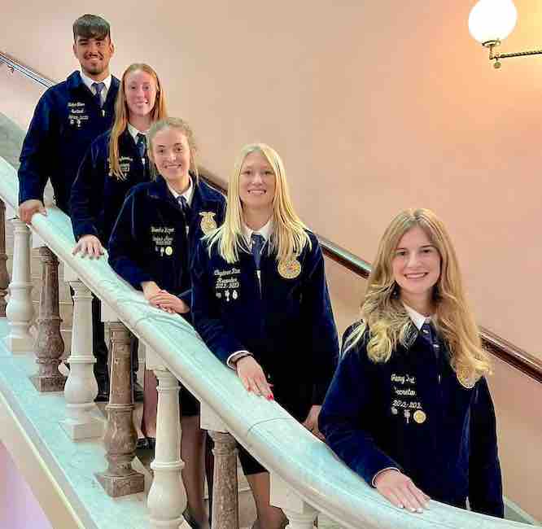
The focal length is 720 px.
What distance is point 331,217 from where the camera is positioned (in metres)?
3.77

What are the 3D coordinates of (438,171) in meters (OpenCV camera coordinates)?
(0.78, -0.44, 3.38)

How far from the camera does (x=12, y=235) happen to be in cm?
411

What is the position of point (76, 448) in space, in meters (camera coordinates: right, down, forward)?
(-0.54, 0.51, 2.01)

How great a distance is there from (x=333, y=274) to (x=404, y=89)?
1015 mm

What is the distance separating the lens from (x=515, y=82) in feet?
10.3

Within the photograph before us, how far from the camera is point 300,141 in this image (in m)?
3.87

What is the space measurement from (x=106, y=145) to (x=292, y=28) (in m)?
1.96

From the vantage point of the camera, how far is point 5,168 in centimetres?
264

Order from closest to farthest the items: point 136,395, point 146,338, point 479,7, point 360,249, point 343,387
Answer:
point 343,387
point 146,338
point 136,395
point 479,7
point 360,249

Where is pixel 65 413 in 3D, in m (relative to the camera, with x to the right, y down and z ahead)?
(-0.61, 0.44, 2.16)

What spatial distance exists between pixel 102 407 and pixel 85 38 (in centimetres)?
125

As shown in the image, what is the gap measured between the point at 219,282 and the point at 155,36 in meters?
3.27

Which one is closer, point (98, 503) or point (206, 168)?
point (98, 503)

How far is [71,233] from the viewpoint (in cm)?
217

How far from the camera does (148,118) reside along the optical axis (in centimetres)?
229

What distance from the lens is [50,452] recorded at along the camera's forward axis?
6.59 ft

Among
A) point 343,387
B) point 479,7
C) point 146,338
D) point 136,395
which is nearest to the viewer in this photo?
point 343,387

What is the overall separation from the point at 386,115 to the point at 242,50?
1.04 metres

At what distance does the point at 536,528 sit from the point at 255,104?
3362 millimetres

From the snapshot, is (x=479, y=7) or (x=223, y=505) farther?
(x=479, y=7)

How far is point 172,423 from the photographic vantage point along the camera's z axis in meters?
1.62

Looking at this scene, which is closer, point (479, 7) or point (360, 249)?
point (479, 7)
